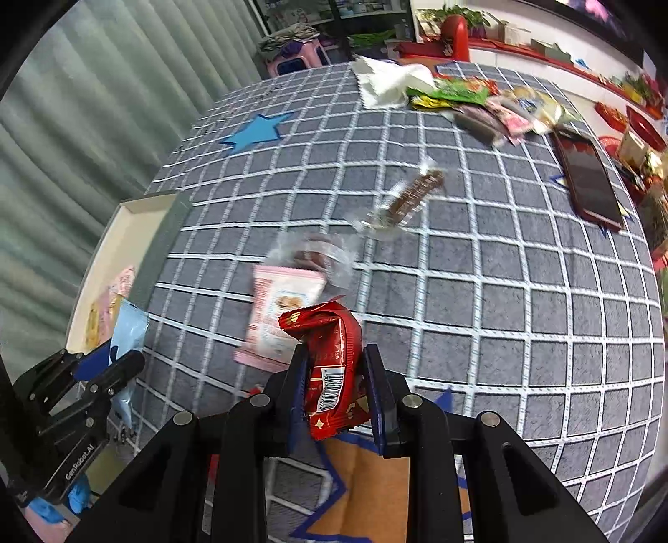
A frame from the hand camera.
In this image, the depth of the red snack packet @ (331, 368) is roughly 10 cm.
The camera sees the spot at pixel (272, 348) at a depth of 17 cm.
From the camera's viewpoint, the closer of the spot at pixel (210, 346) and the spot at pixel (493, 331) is the spot at pixel (493, 331).
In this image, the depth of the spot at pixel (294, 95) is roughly 36 cm.
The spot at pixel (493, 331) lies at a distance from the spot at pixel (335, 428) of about 13 cm.
